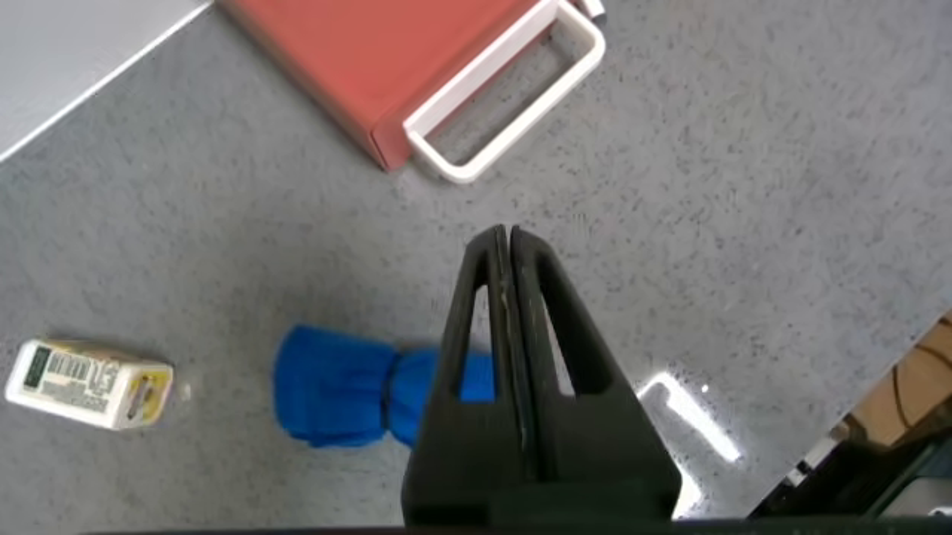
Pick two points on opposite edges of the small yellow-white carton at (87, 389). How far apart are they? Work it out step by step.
Actual size ≈ 4.9 cm
Edges: (79, 421), (100, 345)
Size in the image = √((100 − 79)² + (421 − 345)²) = 79 px
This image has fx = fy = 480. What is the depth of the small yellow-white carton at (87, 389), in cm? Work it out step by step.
Depth = focal length × actual size / size in the image = 480 × 4.9 / 79 = 29.8 cm
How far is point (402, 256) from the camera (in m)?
0.35
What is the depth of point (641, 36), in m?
0.38
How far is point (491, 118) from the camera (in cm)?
36.9
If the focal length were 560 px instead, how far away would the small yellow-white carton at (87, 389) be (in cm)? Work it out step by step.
Depth = focal length × actual size / size in the image = 560 × 4.9 / 79 = 34.7 cm
